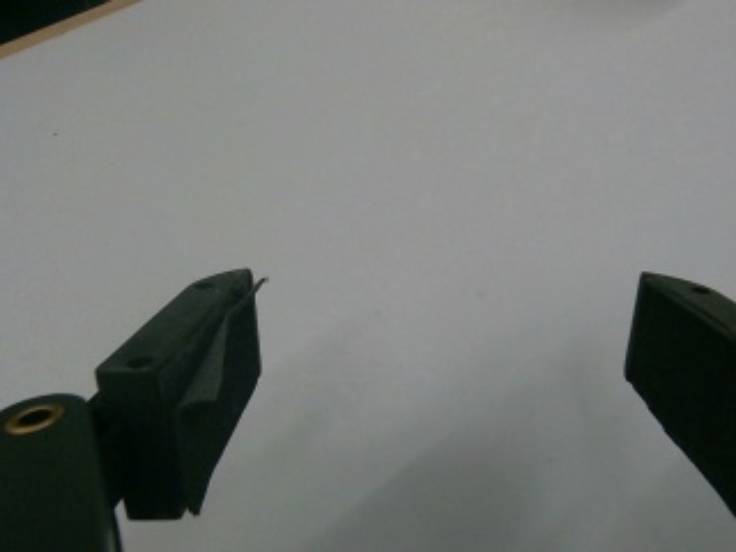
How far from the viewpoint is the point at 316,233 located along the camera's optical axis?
191 mm

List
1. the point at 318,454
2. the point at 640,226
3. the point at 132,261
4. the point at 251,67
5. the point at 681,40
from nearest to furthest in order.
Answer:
the point at 318,454, the point at 640,226, the point at 132,261, the point at 681,40, the point at 251,67

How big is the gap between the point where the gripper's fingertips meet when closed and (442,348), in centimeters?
4.2

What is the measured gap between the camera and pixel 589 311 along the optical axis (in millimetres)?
150

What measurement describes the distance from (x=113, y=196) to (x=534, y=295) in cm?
18.4

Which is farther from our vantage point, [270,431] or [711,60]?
[711,60]

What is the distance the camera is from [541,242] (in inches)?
6.69

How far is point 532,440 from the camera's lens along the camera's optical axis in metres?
0.130

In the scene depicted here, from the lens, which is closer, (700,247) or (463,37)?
(700,247)

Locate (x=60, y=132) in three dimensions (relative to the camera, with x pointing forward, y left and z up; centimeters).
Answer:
(27.1, 16.2, 7.6)

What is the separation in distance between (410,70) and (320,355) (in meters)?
0.165

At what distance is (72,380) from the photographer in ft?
0.551

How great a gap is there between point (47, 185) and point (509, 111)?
0.217m

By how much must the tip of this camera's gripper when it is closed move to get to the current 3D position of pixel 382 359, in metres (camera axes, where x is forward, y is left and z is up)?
(0.040, 0.011, -0.018)

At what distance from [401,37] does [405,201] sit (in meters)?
0.131

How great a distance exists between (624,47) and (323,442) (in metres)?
0.229

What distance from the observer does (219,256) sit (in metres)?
0.192

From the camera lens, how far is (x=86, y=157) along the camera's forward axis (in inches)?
9.88

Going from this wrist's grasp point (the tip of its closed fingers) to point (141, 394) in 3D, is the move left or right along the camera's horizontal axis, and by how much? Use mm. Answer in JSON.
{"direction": "left", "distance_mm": 45}

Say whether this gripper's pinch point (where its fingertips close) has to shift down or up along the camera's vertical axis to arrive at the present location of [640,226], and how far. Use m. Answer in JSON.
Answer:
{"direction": "up", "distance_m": 0.025}

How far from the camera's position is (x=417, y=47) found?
266 mm

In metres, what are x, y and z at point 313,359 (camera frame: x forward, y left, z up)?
(0.157, 0.017, -0.026)

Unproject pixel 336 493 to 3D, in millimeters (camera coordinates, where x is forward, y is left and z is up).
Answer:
(130, 8, -57)

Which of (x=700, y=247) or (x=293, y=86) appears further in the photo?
(x=293, y=86)

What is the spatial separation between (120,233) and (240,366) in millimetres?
146

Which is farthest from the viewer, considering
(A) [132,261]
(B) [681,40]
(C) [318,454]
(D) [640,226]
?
(B) [681,40]

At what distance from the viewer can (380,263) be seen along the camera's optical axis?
0.176 m
